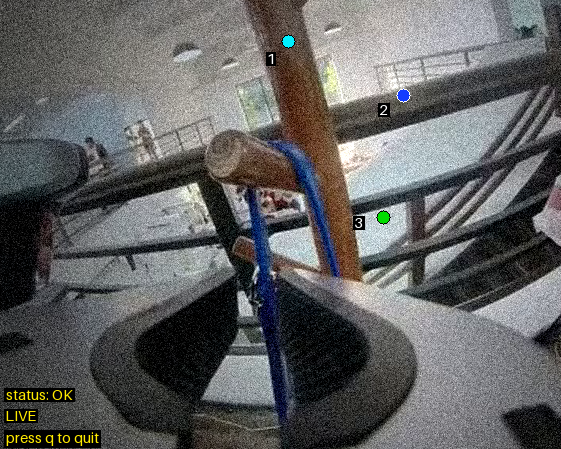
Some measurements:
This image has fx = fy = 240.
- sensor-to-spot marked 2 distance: 41.1 cm.
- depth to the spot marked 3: 230.3 cm.
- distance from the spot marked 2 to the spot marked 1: 42.7 cm.
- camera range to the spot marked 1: 10.1 cm.
